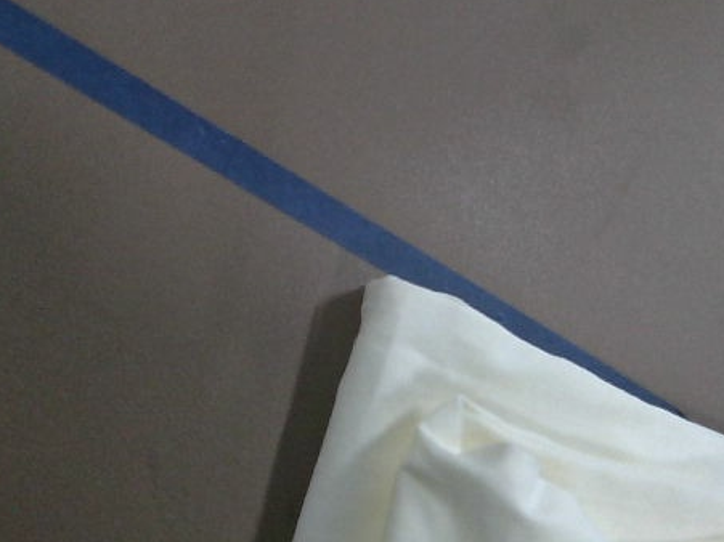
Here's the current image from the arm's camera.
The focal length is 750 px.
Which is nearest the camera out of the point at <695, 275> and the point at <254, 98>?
point at <254, 98>
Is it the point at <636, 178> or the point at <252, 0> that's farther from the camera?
point at <636, 178>
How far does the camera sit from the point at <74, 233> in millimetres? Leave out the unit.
161
